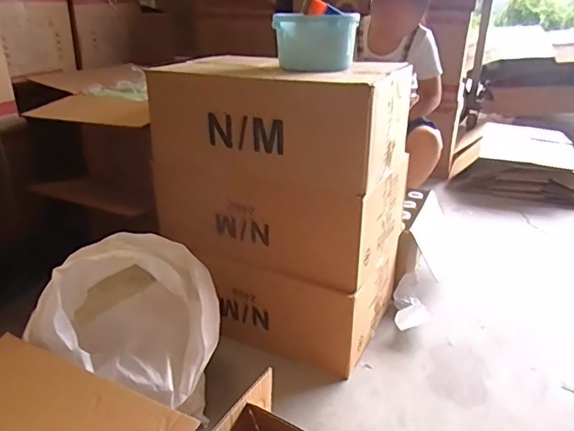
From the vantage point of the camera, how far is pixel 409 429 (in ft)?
3.765

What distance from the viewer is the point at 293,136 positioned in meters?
1.129

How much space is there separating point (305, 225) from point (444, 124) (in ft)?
4.971

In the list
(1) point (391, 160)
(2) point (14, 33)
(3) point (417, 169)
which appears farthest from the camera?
(3) point (417, 169)

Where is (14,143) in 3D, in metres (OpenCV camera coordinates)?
(-0.796, -0.211, 1.436)

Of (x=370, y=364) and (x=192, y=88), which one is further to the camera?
(x=370, y=364)

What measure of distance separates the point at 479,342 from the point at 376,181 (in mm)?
652

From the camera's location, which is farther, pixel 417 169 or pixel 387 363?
pixel 417 169

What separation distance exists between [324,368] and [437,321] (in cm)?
45.8

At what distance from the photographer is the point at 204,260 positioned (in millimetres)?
1376

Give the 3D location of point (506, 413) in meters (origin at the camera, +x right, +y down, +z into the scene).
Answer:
(0.537, 0.485, 1.204)

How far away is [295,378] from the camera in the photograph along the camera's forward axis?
132.0 cm

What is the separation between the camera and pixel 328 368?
4.236 ft

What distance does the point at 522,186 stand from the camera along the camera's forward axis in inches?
100.26

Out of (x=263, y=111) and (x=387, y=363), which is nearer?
(x=263, y=111)

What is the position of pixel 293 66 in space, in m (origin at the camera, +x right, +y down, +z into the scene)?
(0.018, -0.381, 1.258)

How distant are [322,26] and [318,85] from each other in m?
0.220

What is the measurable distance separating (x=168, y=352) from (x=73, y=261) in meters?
0.283

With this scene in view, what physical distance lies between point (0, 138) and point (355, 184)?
102.0 cm

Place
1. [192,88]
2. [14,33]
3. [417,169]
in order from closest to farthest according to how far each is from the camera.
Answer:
1. [192,88]
2. [14,33]
3. [417,169]

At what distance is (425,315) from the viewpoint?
1.463 metres

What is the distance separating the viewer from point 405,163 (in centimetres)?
140.3

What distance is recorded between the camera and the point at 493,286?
64.10 inches
